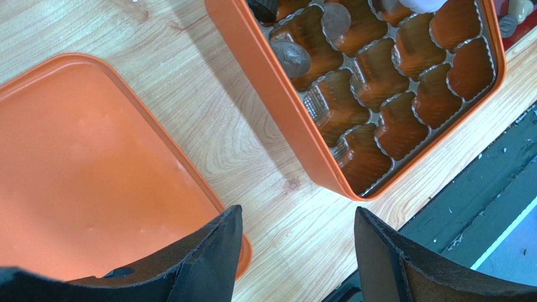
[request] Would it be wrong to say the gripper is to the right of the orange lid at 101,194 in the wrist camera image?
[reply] no
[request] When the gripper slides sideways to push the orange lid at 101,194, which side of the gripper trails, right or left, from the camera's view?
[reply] right
